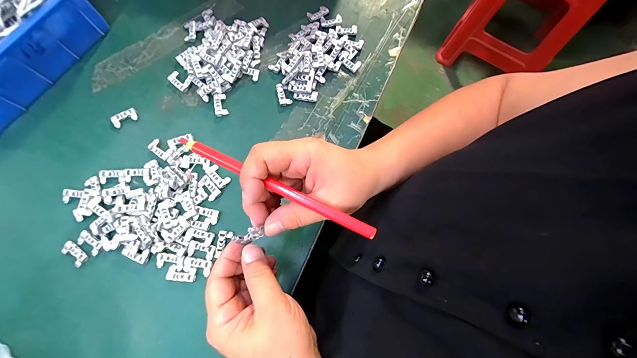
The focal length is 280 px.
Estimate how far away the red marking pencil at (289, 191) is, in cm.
21.2
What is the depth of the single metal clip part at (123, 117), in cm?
36.1
